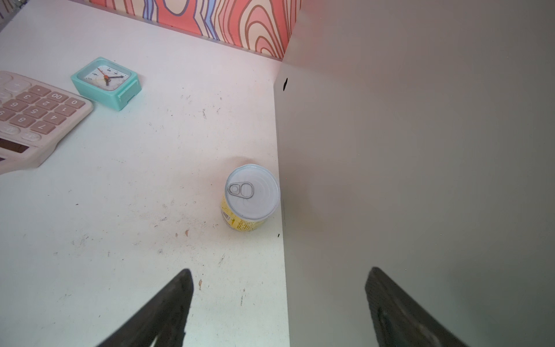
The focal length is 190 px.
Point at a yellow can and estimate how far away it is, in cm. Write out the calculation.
Pixel: (251, 193)
Edge pixels: (243, 230), (259, 165)
Size in the image = sqrt((259 - 243)^2 + (230 - 165)^2) = 67 px
Real size ≈ 8.8 cm
Depth = focal length * real size / size in the image = 190 * 8.8 / 67 = 25.0 cm
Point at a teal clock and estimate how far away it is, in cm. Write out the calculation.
Pixel: (105, 82)
Edge pixels: (98, 101), (114, 62)
Size in the image = sqrt((114 - 98)^2 + (101 - 62)^2) = 42 px
Real size ≈ 6.8 cm
Depth = focal length * real size / size in the image = 190 * 6.8 / 42 = 30.8 cm
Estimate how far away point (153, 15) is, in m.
0.436
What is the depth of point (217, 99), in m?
0.384
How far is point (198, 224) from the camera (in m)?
0.273
